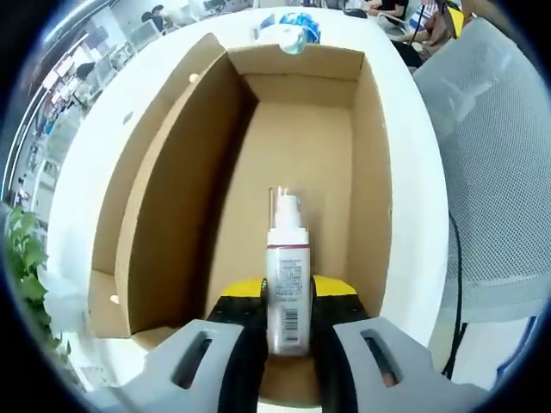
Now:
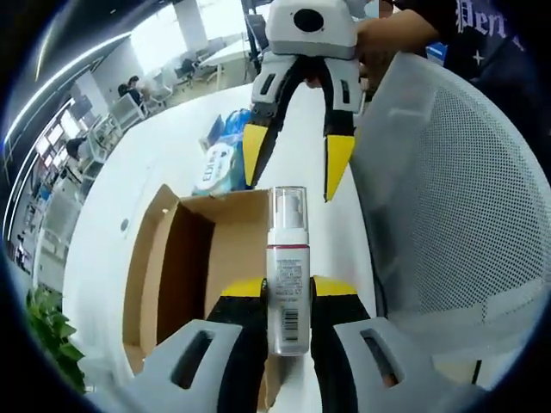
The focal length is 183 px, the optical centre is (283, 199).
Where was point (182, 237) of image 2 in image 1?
[216, 97]
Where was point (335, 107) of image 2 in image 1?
moved
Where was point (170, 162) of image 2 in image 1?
hidden
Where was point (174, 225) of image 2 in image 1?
[210, 77]
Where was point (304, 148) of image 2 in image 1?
[369, 63]
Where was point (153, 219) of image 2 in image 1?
[169, 96]
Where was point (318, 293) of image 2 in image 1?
on the gripper
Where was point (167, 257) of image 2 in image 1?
[186, 113]
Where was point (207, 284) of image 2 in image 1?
[232, 177]
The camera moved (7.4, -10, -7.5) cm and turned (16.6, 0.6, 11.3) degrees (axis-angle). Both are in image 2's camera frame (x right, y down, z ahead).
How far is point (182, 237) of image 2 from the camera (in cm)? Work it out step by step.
Same point in image 1: (216, 97)
Lens distortion: too large to triangulate
Depth ≈ 25.6 cm
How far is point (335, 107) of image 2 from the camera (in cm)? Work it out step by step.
Same point in image 1: it moved, so can't triangulate
Depth ≈ 12.1 cm
